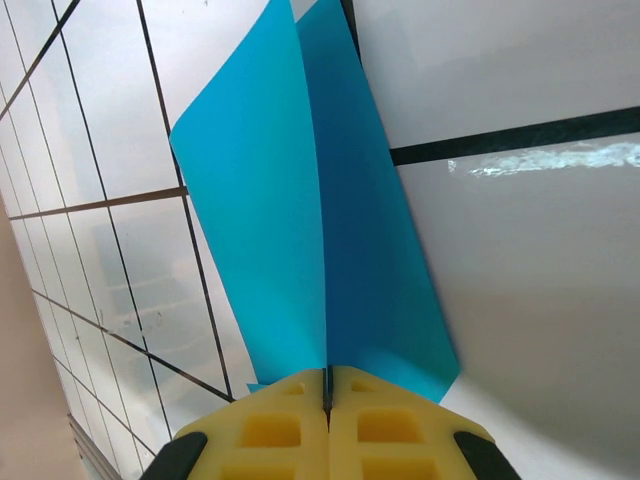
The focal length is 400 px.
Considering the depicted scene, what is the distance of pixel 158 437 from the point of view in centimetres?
29.2

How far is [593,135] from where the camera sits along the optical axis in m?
0.065

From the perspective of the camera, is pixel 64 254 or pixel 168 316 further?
pixel 64 254

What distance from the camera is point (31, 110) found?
306mm

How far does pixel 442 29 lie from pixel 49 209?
37.9 cm

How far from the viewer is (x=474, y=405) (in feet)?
0.310

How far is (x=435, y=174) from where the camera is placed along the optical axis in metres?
0.086

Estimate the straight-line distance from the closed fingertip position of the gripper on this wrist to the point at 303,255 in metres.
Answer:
0.043

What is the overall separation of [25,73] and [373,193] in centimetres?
32.3

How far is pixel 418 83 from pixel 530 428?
0.259ft

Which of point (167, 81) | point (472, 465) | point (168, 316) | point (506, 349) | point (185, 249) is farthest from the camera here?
point (168, 316)

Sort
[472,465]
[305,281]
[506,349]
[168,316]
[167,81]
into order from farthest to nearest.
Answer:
[168,316] → [167,81] → [305,281] → [506,349] → [472,465]

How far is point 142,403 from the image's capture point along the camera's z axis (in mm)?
298

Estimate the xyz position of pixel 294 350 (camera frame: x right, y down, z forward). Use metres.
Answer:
(-0.009, 0.038, 0.140)

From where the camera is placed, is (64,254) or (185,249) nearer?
(185,249)

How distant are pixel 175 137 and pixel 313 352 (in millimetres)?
98

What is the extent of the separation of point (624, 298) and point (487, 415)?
0.042 metres

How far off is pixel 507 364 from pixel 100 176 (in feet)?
0.782

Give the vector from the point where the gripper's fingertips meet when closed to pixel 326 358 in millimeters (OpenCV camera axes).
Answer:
(0, 3, 35)

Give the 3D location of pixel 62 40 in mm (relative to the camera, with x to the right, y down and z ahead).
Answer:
(-146, -115, 221)

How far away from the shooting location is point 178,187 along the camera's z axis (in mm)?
170

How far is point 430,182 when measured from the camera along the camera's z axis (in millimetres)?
88

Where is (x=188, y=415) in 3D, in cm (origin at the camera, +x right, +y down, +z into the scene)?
(-7.9, 10.3, 23.5)

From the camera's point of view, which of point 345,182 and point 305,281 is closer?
point 345,182

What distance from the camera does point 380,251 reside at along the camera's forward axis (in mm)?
101

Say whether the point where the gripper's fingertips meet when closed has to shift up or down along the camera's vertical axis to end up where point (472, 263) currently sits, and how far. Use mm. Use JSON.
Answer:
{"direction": "up", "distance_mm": 30}

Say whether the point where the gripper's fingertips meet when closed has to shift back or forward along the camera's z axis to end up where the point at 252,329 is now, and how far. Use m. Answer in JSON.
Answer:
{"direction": "forward", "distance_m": 0.063}
